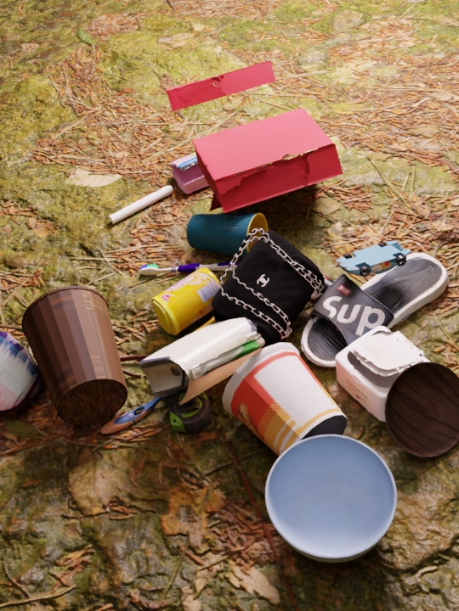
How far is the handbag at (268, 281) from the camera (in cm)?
114.0
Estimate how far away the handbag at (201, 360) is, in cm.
105.1
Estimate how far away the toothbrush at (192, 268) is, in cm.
129.7
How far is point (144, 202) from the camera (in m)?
1.437
